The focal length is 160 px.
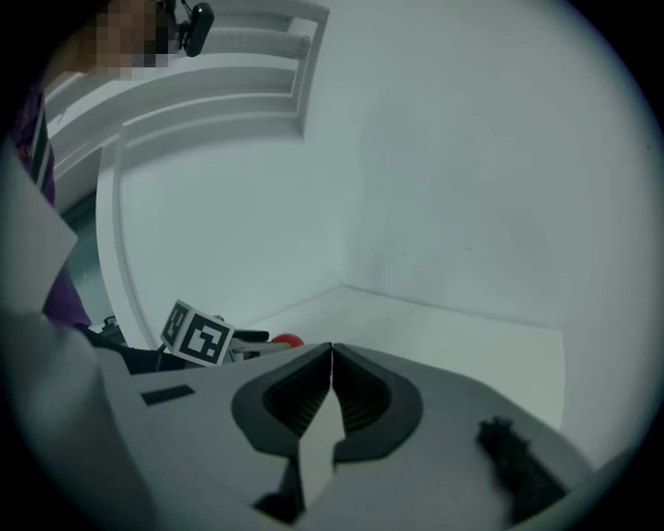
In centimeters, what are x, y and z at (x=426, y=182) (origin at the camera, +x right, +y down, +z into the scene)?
(22.1, -19.4, 31.2)

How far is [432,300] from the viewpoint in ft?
1.298

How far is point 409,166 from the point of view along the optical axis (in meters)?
0.331

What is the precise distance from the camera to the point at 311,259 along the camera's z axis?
74.5cm

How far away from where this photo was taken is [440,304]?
1.233 ft

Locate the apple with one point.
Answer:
(288, 339)

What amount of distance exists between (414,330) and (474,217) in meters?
0.287

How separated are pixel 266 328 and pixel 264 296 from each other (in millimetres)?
149

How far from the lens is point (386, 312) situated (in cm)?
45.2

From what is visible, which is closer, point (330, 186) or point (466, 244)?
point (466, 244)

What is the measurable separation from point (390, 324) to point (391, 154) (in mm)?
459

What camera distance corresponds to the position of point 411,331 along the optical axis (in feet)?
1.107

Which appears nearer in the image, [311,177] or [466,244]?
[466,244]

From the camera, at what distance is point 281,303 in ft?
2.214

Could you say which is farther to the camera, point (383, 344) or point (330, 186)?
point (330, 186)

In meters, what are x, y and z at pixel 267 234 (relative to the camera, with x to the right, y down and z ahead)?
(-0.284, -0.127, 0.641)

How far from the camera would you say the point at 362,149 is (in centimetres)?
42.7

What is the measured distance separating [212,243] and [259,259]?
0.207 metres
